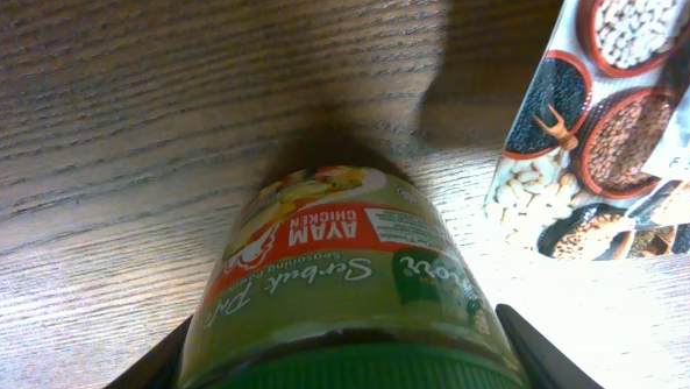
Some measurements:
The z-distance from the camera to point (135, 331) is 13.6 centimeters.
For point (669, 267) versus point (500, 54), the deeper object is point (669, 267).
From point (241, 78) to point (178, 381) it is 6.9 centimeters.
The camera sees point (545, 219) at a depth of 8.4 centimeters.
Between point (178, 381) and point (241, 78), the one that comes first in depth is point (178, 381).
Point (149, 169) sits 10.8 centimeters from the camera.
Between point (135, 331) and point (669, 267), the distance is 18.7 centimeters.
